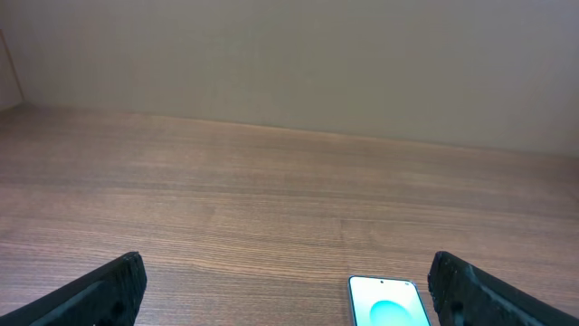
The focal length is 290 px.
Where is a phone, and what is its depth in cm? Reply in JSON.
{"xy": [384, 298], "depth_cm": 27.7}
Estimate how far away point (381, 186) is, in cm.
46.5
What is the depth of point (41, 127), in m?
0.509
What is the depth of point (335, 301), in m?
0.279
